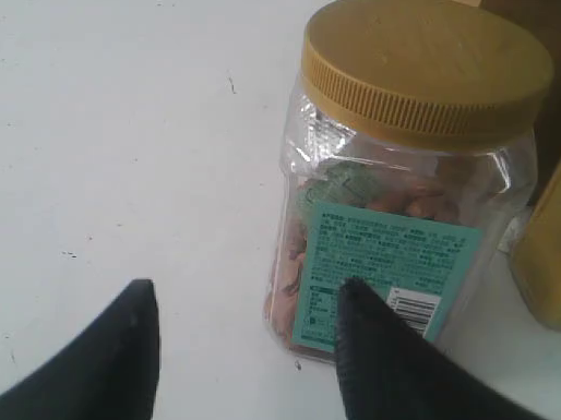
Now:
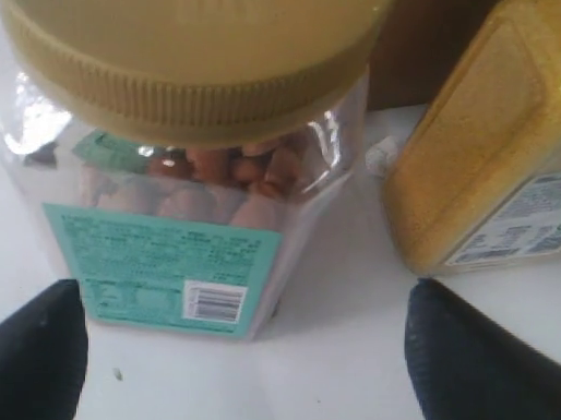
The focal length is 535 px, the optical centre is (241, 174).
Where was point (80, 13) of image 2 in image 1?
[352, 60]
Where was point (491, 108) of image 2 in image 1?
out of view
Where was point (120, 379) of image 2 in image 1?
[300, 372]
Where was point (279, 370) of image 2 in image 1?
hidden
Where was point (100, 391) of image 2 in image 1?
[286, 378]
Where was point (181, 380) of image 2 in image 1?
hidden
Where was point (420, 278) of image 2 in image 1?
[552, 332]
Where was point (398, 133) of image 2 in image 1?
[521, 222]
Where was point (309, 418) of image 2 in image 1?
out of view
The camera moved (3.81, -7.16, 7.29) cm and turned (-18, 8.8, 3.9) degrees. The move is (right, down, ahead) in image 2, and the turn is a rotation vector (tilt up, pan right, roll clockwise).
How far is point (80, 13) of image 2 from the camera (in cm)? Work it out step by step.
In image 1: (352, 60)
Lens distortion: small
Corrected for the turn = (352, 60) rotated by (18, -8.8, -3.9) degrees = (261, -136)
Parallax in x = 261 - 80 = 181 px
Pixels from centre = 261 - 241 = 20 px
Depth = (focal length * move right - pixels from centre * move ahead) / parallax = (535 * 3.81 - 20 * 7.29) / 181 = (2038.35 - 145.8) / 181 = 1892.55 / 181 = 10.5 cm
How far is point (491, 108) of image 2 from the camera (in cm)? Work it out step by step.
In image 1: out of view, so can't triangulate
Estimated depth ≈ 18.1 cm
